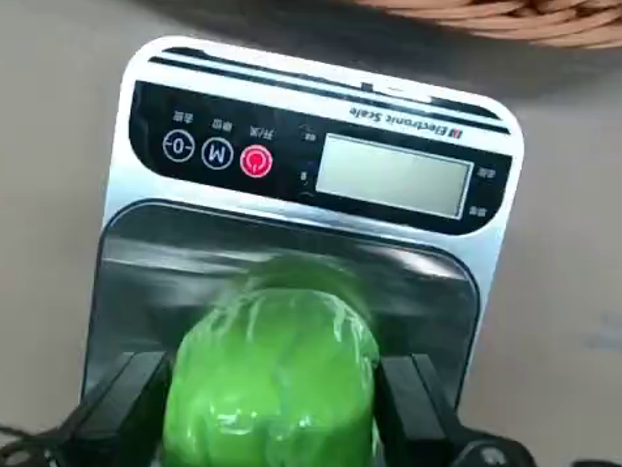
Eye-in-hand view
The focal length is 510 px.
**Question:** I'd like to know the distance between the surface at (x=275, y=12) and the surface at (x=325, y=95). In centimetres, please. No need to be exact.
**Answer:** Approximately 4cm

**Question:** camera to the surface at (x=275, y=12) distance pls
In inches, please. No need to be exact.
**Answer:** Approximately 8in

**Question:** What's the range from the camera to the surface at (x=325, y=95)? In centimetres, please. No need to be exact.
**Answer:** Approximately 18cm

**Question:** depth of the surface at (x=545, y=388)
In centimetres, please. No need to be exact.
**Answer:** Approximately 22cm

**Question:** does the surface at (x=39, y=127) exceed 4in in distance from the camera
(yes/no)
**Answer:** Yes

